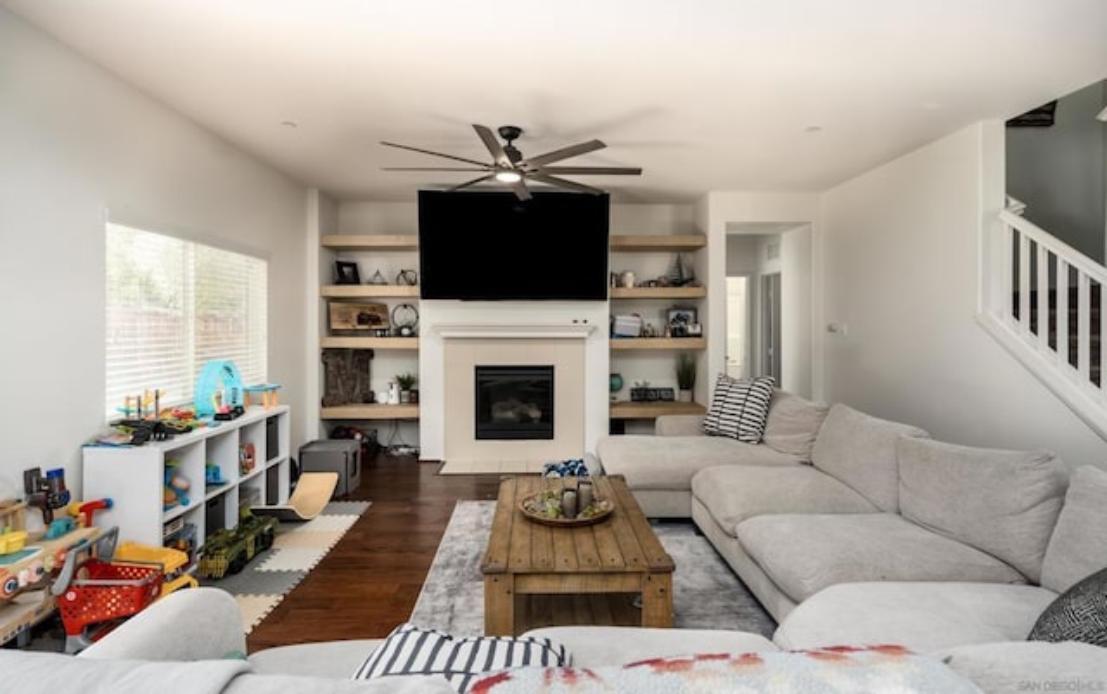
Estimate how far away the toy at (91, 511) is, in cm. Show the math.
Opposite edges: (74, 515), (112, 506)
Real size: about 17.8 cm
Apparent size = sqrt((112 - 74)^2 + (515 - 506)^2) = 39 px
Focal length: about 560 px
Depth = focal length * real size / apparent size = 560 * 17.8 / 39 = 255.6 cm
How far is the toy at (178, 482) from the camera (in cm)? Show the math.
Opposite edges: (172, 461), (172, 508)
Real size: about 24.8 cm
Apparent size = 508 - 461 = 47 px
Depth = focal length * real size / apparent size = 560 * 24.8 / 47 = 295.5 cm
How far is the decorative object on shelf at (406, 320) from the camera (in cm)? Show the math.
Opposite edges: (404, 302), (404, 337)
Real size: about 35.7 cm
Apparent size = 337 - 302 = 35 px
Depth = focal length * real size / apparent size = 560 * 35.7 / 35 = 571.2 cm
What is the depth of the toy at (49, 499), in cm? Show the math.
Opposite edges: (47, 470), (47, 525)
Real size: about 23.8 cm
Apparent size = 525 - 470 = 55 px
Depth = focal length * real size / apparent size = 560 * 23.8 / 55 = 242.3 cm
